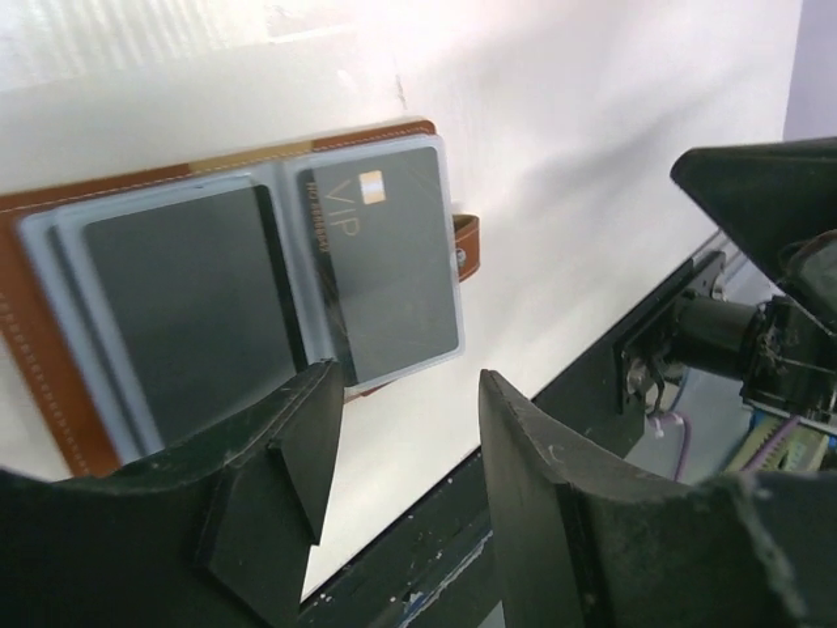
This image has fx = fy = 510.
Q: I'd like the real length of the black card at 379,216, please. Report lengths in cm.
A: 8.6 cm.
